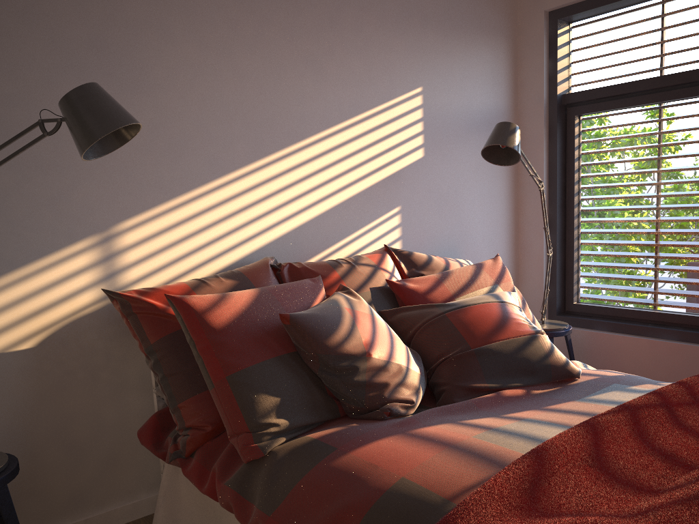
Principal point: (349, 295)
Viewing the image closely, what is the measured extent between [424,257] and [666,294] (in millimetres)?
1514

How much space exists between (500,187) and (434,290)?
1413 millimetres

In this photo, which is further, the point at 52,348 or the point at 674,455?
the point at 52,348

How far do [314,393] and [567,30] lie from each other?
2968 millimetres

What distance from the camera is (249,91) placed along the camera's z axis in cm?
266

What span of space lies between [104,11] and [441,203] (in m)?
1.99

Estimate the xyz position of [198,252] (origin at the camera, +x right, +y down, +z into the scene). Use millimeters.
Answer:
(-644, -181, 2573)

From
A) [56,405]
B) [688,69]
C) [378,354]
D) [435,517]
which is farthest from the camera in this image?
[688,69]

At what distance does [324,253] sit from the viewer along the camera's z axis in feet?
9.84

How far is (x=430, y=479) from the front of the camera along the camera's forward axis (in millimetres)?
1553

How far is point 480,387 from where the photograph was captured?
220cm

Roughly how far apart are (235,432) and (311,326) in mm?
423

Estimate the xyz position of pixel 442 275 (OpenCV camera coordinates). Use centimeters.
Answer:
(43, -9, 282)

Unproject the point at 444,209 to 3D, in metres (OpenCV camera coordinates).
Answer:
(0.55, -0.50, 3.52)

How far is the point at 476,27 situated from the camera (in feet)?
11.7

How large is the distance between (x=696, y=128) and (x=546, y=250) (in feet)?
3.49

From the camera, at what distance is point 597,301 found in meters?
3.82

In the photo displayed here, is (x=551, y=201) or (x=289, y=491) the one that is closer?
(x=289, y=491)

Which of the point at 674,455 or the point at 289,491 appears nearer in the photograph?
the point at 674,455

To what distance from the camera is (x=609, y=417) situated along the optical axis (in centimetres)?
164

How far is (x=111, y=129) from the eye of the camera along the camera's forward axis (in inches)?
64.5

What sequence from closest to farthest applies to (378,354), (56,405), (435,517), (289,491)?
(435,517) → (289,491) → (378,354) → (56,405)

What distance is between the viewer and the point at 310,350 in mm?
2040
